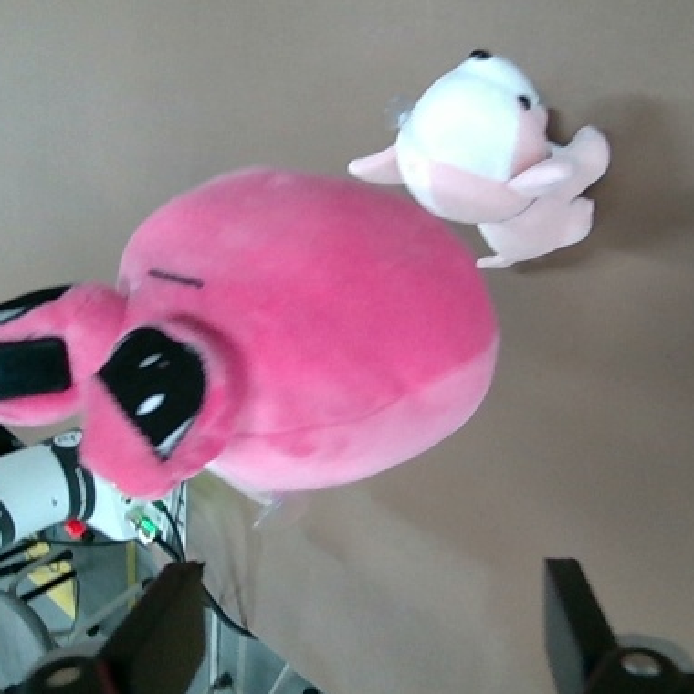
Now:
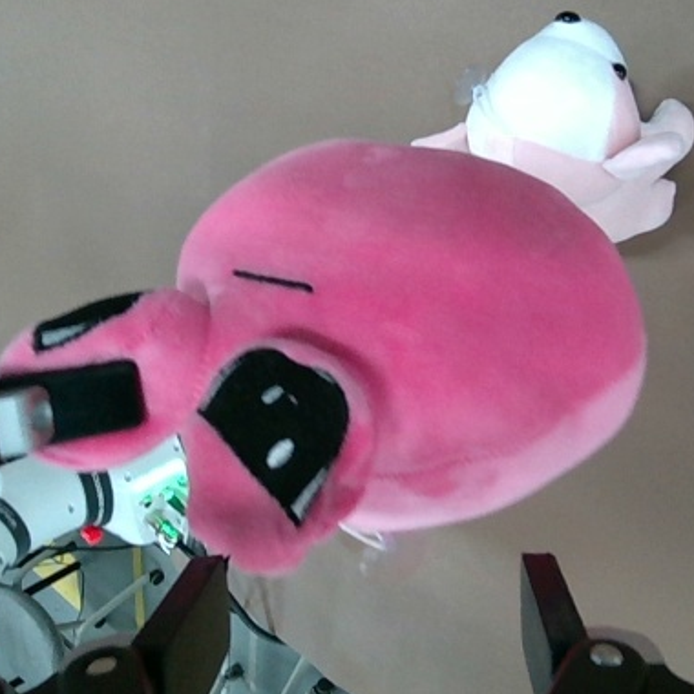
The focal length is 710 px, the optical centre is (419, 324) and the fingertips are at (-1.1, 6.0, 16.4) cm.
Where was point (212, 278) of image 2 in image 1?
[135, 276]
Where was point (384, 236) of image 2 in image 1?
[260, 246]
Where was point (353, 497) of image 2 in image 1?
[214, 445]
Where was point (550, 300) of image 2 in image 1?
[394, 301]
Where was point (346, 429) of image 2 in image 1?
[204, 389]
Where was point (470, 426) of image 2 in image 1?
[319, 397]
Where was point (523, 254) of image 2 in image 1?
[374, 264]
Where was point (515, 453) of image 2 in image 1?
[361, 422]
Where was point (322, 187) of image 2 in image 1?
[225, 206]
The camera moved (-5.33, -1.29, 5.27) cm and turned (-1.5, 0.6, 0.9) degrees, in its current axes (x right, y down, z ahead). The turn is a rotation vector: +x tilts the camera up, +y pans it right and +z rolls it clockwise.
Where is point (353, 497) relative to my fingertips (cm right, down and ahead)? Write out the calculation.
In image 1: (214, 445)
Lens distortion: small
Corrected for the turn = (214, 445) rotated by (1.5, -0.6, -0.9) degrees = (209, 430)
Shift in x = 209 - 353 = -144 px
Pixels from centre = 209 - 419 = -210 px
Depth = (focal length · move right - pixels from centre · move ahead) / shift = (710 · (-5.33) - (-210) · 5.27) / (-144) = (-3784.3 - (-1106.7)) / (-144) = -2677.6 / (-144) = 18.6 cm
Right of the camera = (x - centre x) · depth / focal length = (353 - 419) · 18.6 / 710 = -1.7 cm
Down from the camera = (y - centre y) · depth / focal length = (497 - 324) · 18.6 / 710 = 4.5 cm
From the fingertips = (right, down, depth) - fingertips = (-1.7, 4.5, 18.6) - (-1.1, 6.0, 16.4) = (-0.6, -1.5, 2.2) cm
Would the fingertips close on that exact spot? no
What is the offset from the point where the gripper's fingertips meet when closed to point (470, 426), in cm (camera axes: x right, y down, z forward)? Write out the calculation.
In image 1: (319, 397)
Lens distortion: small
Corrected for the turn = (319, 397) rotated by (1.5, -0.6, -0.9) degrees = (313, 380)
Shift in x = 313 - 470 = -157 px
Pixels from centre = 313 - 419 = -106 px
Depth = (focal length · move right - pixels from centre · move ahead) / shift = (710 · (-5.33) - (-106) · 5.27) / (-157) = (-3784.3 - (-558.62)) / (-157) = -3225.68 / (-157) = 20.5 cm
Right of the camera = (x - centre x) · depth / focal length = (470 - 419) · 20.5 / 710 = 1.5 cm
Down from the camera = (y - centre y) · depth / focal length = (426 - 324) · 20.5 / 710 = 2.9 cm
From the fingertips = (right, down, depth) - fingertips = (1.5, 2.9, 20.5) - (-1.1, 6.0, 16.4) = (2.6, -3.1, 4.1) cm
Would the fingertips close on that exact spot? no
